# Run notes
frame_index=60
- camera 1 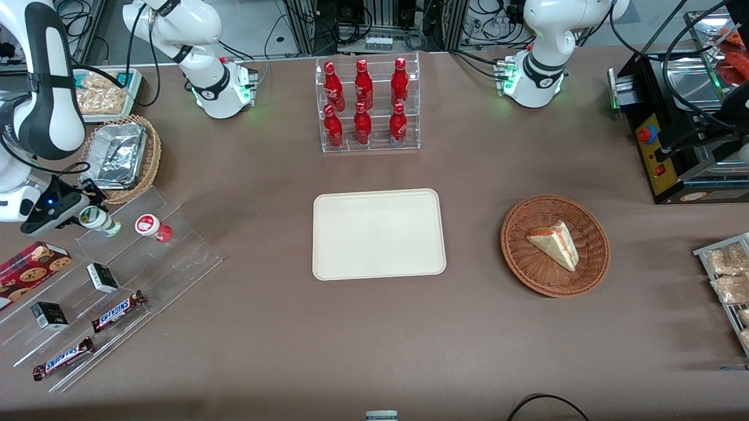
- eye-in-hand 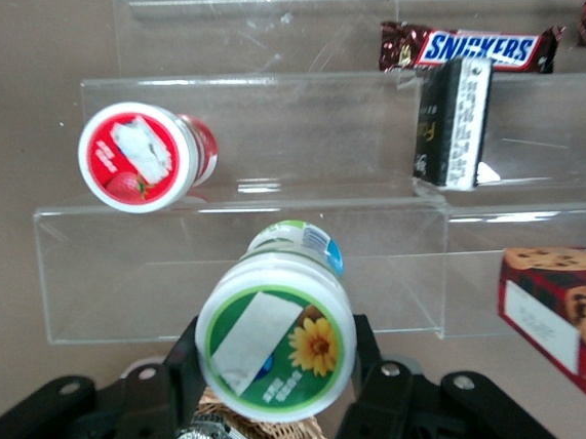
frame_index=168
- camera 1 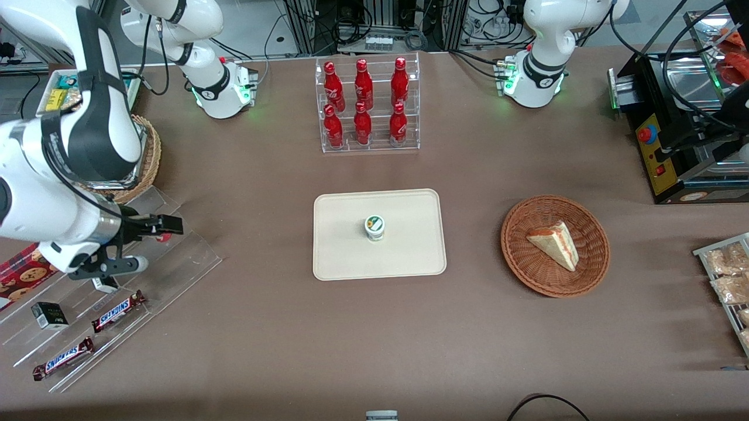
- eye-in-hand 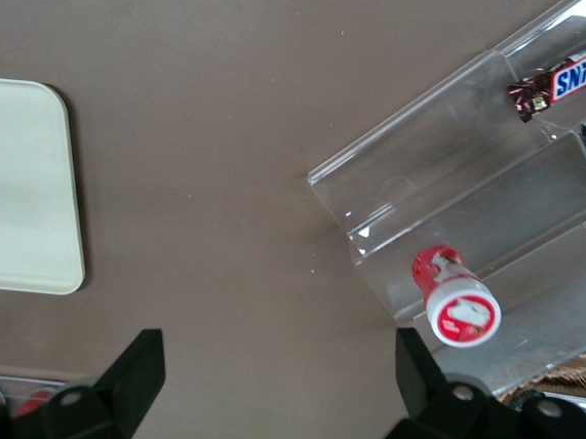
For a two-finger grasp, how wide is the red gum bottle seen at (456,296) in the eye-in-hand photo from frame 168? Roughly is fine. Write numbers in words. Fifty-three millimetres.
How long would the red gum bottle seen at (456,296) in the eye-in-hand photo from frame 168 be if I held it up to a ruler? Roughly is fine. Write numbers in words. Ninety-two millimetres.
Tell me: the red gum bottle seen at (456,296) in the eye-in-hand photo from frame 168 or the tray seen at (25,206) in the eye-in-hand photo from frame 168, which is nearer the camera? The red gum bottle.
